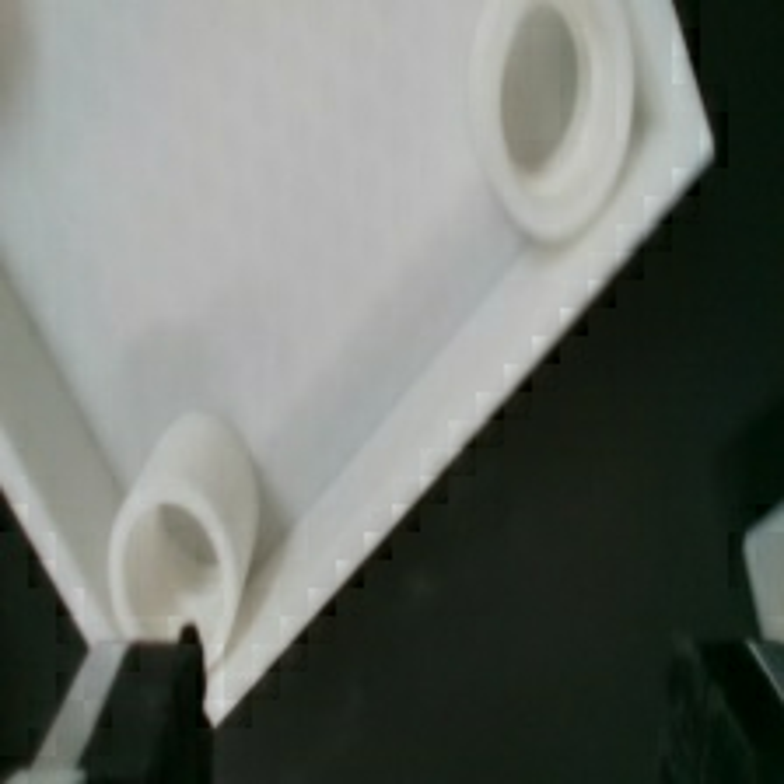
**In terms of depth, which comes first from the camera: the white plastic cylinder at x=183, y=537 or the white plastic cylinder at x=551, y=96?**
white plastic cylinder at x=551, y=96

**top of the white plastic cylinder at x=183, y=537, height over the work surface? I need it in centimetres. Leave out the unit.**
3.1

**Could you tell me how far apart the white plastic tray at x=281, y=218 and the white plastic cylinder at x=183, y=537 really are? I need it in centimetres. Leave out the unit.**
6.2

